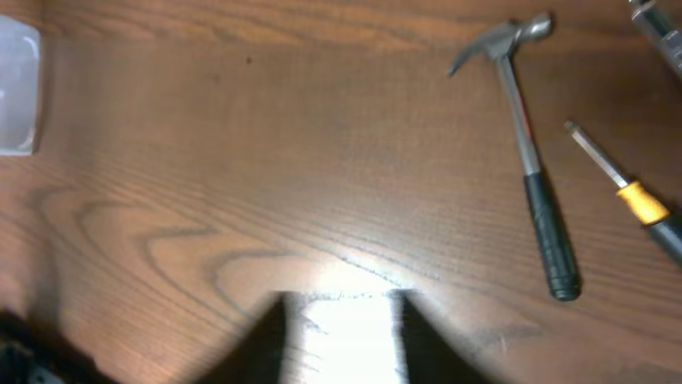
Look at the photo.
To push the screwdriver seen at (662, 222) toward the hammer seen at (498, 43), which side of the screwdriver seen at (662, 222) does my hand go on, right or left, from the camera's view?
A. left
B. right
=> B
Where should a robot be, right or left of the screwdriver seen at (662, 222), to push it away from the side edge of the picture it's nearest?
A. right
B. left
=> A
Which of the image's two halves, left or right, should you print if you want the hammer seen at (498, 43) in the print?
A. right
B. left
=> A
